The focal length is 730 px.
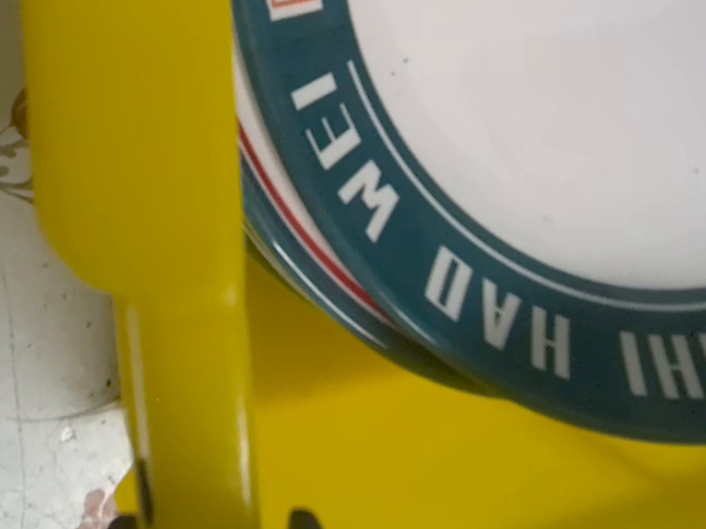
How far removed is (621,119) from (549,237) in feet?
0.09

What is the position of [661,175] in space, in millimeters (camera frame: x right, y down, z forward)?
(63, -19, 170)

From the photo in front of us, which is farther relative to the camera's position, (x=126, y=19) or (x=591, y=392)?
(x=591, y=392)

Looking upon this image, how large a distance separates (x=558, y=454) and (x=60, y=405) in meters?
0.11

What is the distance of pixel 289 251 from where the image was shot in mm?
134

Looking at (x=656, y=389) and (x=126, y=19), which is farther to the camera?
(x=656, y=389)

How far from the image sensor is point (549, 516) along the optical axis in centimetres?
15.2

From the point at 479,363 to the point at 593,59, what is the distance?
63mm

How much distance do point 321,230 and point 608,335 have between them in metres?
0.07

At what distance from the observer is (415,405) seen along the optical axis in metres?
0.17

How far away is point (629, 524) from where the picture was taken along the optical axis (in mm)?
152

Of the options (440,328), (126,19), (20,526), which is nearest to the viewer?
(126,19)

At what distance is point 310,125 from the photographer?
0.13 metres

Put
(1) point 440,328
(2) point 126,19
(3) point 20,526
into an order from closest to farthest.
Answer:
(2) point 126,19 → (1) point 440,328 → (3) point 20,526

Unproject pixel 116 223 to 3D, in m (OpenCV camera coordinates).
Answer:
(-0.024, -0.004, 0.072)

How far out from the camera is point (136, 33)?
0.07 m

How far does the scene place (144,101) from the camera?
0.07 meters

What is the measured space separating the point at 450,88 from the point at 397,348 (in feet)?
0.16

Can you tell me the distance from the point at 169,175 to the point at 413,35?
0.09m

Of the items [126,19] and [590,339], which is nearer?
[126,19]

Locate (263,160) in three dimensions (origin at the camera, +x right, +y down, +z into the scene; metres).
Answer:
(-0.016, -0.017, 0.128)

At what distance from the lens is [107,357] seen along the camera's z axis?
0.565 ft

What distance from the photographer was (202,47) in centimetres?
7.0
